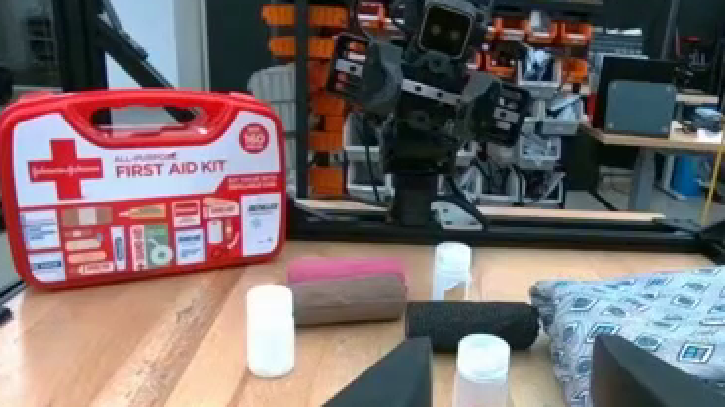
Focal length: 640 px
**Question:** What's the distance to pixel (293, 95) from the camera position?
(A) 297.9 centimeters (B) 151.5 centimeters
**Answer:** A

**Question:** Tell which is farther away: pixel (435, 238) or pixel (153, 346).
(A) pixel (153, 346) (B) pixel (435, 238)
**Answer:** B

**Question:** what depth is pixel (336, 147) at
(A) 298.6 centimeters (B) 144.5 centimeters
**Answer:** A

**Question:** If I'm looking through this camera, how far away is pixel (654, 283)?
(A) 48.5 centimeters (B) 100.0 centimeters (C) 206.2 centimeters
**Answer:** A

